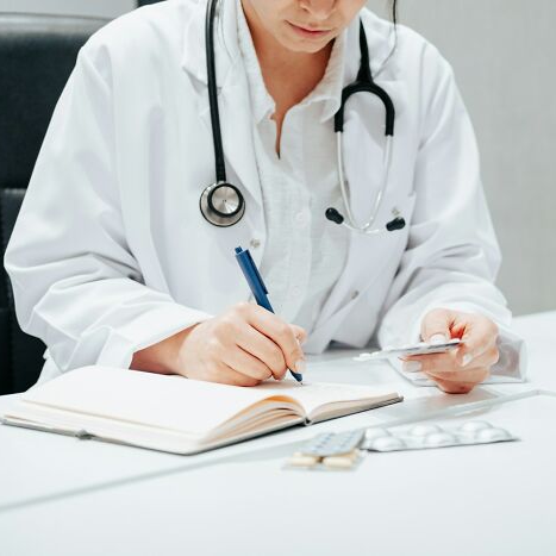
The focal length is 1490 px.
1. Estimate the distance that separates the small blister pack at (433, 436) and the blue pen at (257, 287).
Roughly 0.221 m
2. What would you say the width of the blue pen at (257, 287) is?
Roughly 0.010 m
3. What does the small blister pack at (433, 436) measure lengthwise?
Roughly 0.096 m
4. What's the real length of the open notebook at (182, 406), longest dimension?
Roughly 0.259 m
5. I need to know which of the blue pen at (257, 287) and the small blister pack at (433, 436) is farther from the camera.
The blue pen
